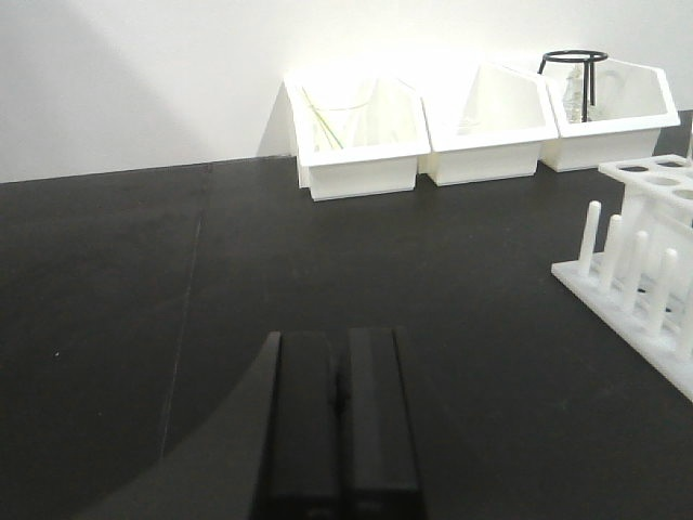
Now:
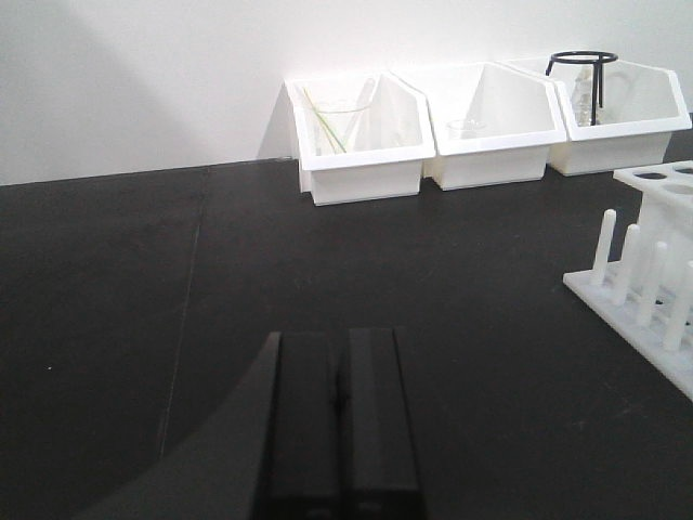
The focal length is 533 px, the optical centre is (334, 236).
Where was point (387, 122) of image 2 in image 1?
[383, 120]
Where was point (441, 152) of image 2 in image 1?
[435, 148]
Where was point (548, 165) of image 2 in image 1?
[540, 161]
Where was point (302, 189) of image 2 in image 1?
[301, 184]
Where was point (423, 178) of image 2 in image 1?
[419, 174]
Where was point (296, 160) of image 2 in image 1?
[294, 157]
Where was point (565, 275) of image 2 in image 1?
[553, 266]
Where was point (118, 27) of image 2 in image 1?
[121, 27]
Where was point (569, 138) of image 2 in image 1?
[559, 134]
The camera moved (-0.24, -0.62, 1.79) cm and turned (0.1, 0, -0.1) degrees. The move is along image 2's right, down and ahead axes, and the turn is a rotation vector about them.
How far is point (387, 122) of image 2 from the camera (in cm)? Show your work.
In image 1: (383, 120)
Lens distortion: small
Without the rotation = (383, 120) rotated by (-0.1, 0, 0.1) degrees = (383, 121)
Parallax in x = 383 - 387 = -4 px, too small to triangulate
Depth by eye: about 75.2 cm
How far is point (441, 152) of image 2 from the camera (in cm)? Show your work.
In image 1: (435, 148)
Lens distortion: small
Without the rotation = (435, 148) rotated by (-0.1, 0, 0.1) degrees = (435, 149)
Parallax in x = 435 - 441 = -6 px, too small to triangulate
Depth by eye: about 61.3 cm
